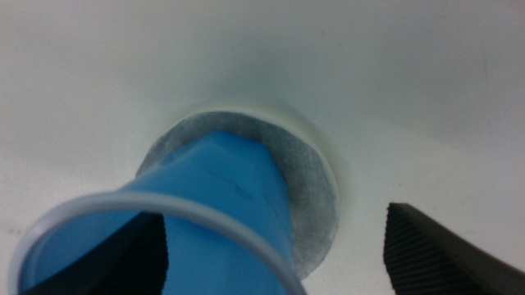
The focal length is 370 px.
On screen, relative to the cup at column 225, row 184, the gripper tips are lower.
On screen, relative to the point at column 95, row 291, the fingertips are higher.
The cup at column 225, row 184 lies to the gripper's left.
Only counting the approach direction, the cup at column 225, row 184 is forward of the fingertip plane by 0.03m.
